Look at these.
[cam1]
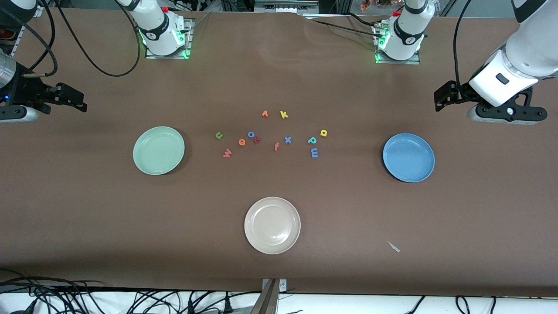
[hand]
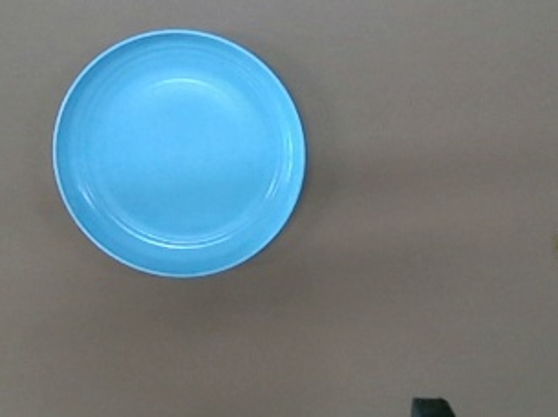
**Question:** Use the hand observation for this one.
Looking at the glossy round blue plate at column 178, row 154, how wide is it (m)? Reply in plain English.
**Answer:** roughly 0.198 meters

